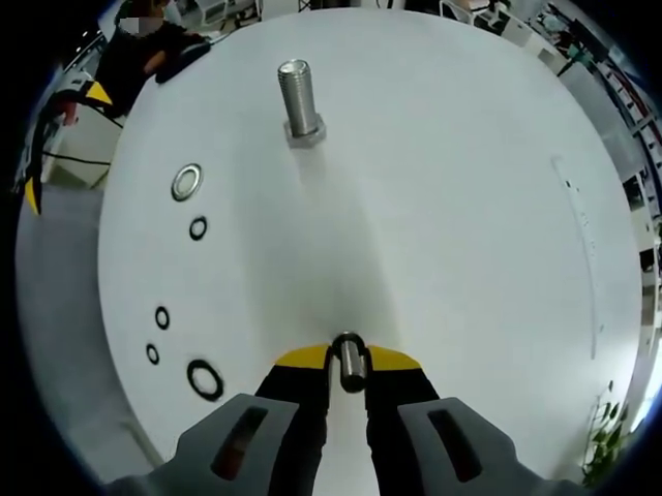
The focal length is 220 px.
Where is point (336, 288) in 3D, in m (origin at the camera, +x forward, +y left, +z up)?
(0.135, 0.001, -0.022)

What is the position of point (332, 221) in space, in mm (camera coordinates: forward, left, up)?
(143, 4, 21)

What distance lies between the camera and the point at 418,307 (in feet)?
0.44

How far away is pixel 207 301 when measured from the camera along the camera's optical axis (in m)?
0.13

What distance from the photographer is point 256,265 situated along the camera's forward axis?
13.8cm

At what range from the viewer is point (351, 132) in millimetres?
156

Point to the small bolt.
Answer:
(350, 353)

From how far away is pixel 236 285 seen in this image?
0.14 m

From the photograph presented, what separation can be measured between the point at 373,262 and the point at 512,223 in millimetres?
130

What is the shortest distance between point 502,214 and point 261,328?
0.671 ft

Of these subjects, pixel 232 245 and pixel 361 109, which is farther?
pixel 361 109

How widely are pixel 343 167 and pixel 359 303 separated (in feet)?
0.31

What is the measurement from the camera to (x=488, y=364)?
0.12 metres

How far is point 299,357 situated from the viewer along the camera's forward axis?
0.09 meters

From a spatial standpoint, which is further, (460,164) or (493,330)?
(460,164)

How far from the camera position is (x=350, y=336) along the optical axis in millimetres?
128

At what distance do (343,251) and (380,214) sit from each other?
1.38 inches
